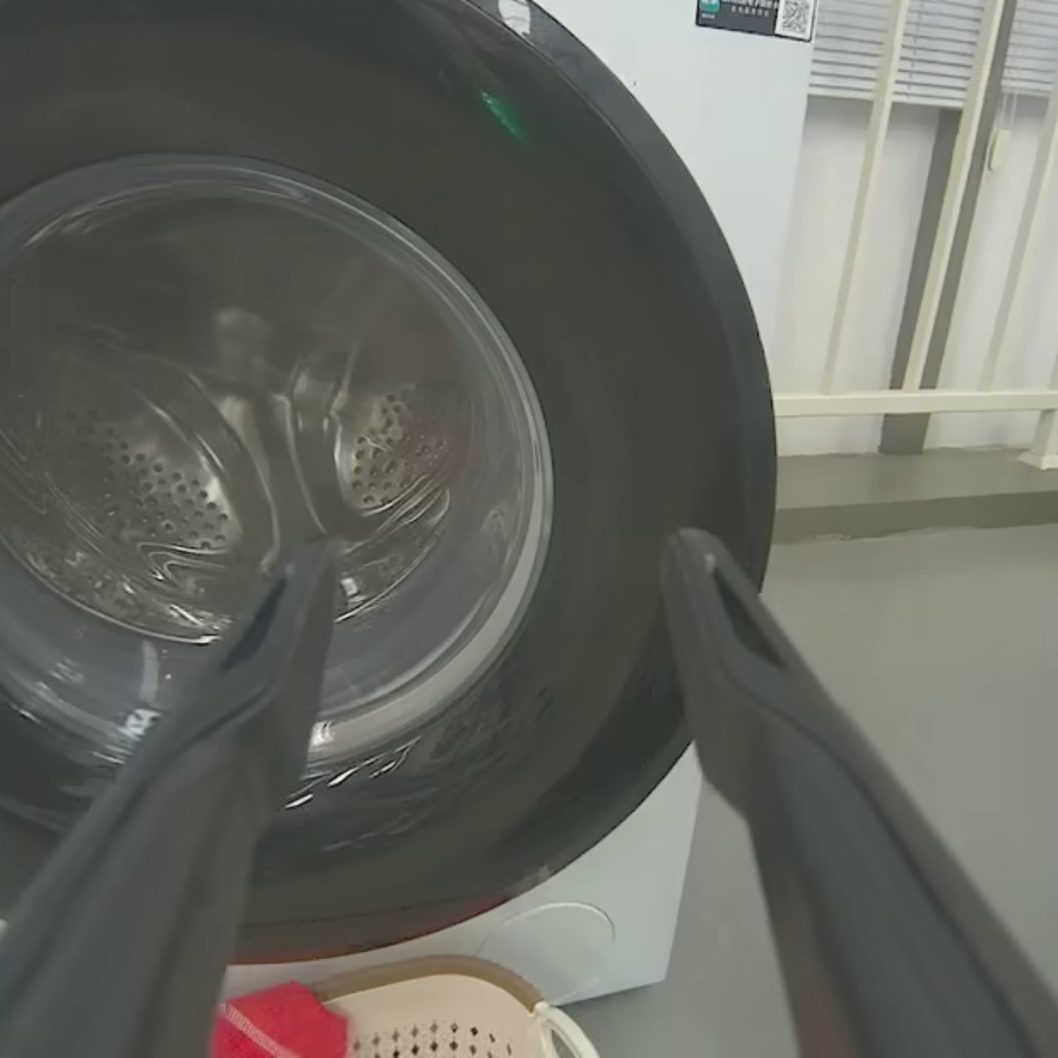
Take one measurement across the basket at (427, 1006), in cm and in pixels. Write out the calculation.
True size ≈ 14.1 cm
Edge pixels: (329, 1006), (554, 1006)
Size in pixels = 554 - 329 = 225 px
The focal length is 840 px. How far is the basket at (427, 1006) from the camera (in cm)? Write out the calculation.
Distance from the camera = focal length × true size / size in pixels = 840 × 14.1 / 225 = 52.6 cm
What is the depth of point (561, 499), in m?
0.444
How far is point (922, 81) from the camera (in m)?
1.320
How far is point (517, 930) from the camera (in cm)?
54.8
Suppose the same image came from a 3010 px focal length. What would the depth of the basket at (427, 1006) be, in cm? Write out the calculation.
Distance from the camera = focal length × true size / size in pixels = 3010 × 14.1 / 225 = 188.6 cm
